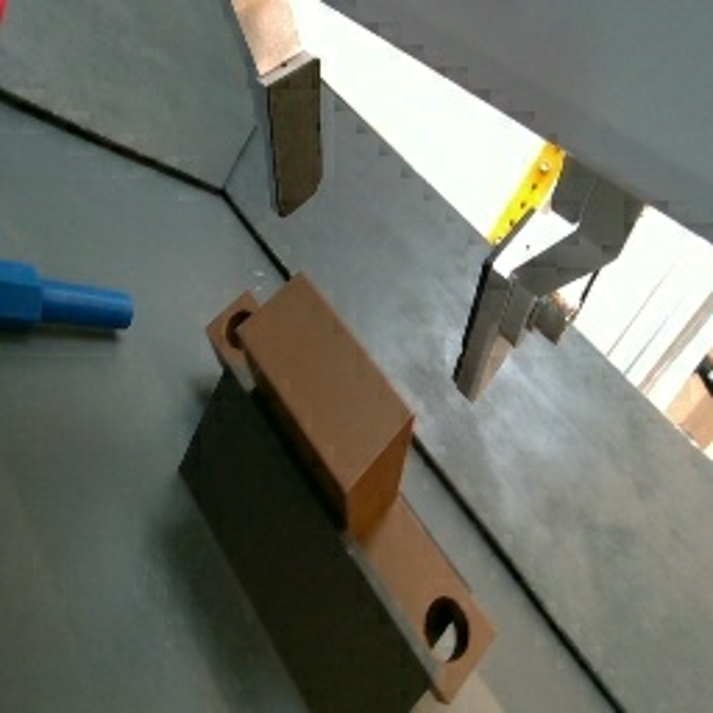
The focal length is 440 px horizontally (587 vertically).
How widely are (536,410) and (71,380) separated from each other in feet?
1.201

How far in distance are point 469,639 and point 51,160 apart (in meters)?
0.350

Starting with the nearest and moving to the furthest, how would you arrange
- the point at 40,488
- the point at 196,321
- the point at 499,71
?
the point at 499,71, the point at 40,488, the point at 196,321

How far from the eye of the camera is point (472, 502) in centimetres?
36.6

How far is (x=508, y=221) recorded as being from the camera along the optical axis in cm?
52.9

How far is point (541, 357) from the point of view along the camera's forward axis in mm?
426

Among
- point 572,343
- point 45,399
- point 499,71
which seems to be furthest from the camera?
point 572,343

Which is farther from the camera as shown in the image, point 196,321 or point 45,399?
point 196,321

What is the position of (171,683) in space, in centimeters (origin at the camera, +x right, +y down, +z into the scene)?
(-5.7, 7.8, 13.9)

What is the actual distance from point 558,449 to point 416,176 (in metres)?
0.278

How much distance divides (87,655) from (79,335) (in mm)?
125

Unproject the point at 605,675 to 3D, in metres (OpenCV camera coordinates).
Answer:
(0.190, 0.175, 0.319)

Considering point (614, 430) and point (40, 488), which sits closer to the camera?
point (40, 488)

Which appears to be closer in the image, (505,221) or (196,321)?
(196,321)

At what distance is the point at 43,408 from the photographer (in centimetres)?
17.4

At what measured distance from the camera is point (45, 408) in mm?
175

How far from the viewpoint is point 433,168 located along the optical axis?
62.1cm

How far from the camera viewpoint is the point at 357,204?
1.633 feet

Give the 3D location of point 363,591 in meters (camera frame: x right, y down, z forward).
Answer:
(0.005, 0.061, 0.153)

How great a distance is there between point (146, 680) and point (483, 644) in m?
0.128

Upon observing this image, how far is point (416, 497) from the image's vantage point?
13.16 inches

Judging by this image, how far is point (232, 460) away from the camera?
0.183m

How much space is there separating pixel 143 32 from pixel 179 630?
41.4cm
